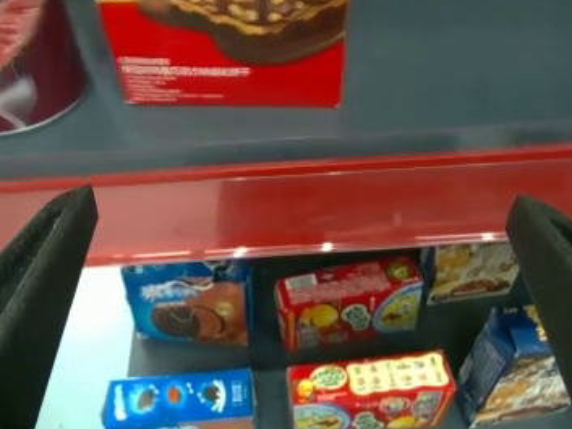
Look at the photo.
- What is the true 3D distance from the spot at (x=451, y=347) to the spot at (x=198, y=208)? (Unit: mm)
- around 423 mm
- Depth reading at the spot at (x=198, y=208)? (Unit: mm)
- around 206 mm
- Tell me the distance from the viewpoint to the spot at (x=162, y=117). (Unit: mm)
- around 217 mm
